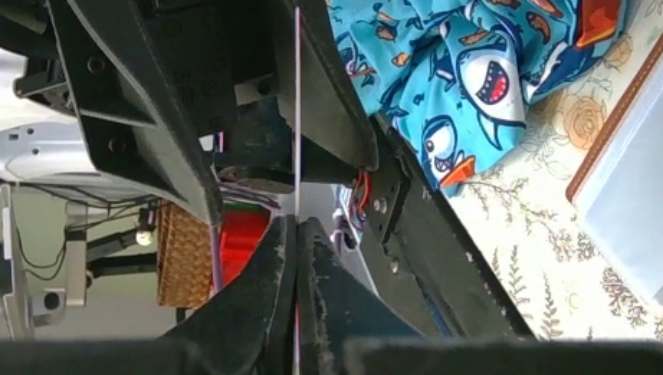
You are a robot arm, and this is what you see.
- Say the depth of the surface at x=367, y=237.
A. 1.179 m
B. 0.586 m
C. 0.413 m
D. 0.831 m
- B. 0.586 m
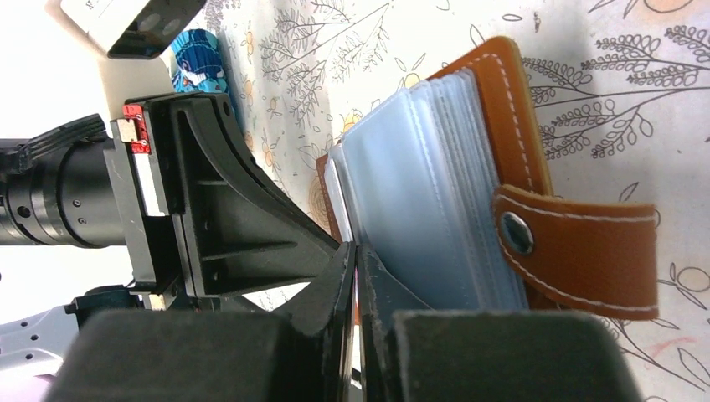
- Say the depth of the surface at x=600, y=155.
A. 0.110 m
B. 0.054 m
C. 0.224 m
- A. 0.110 m
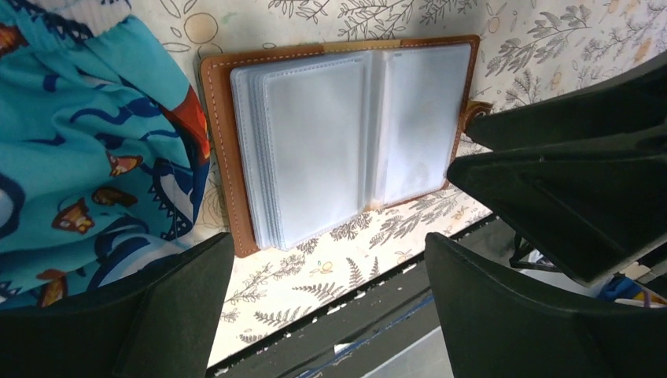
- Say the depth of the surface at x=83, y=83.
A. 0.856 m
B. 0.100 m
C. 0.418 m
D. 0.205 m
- B. 0.100 m
